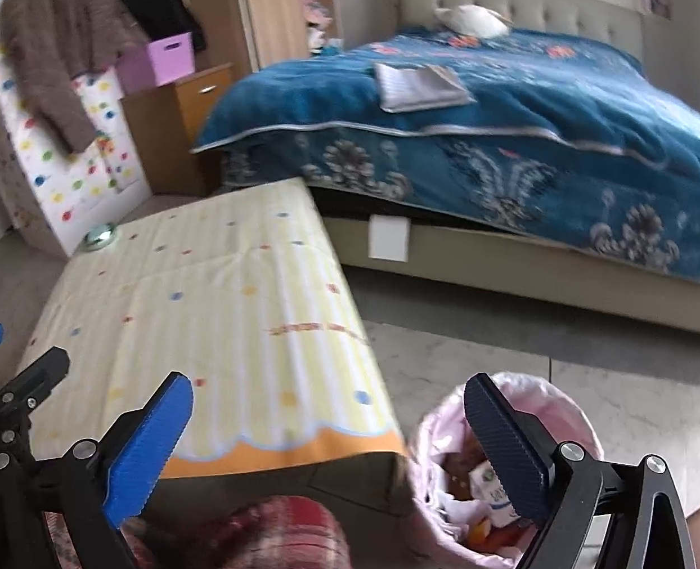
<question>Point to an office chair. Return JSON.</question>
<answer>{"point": null}</answer>
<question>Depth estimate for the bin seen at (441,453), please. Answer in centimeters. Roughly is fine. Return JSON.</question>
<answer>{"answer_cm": 45}</answer>
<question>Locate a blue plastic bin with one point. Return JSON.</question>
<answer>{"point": null}</answer>
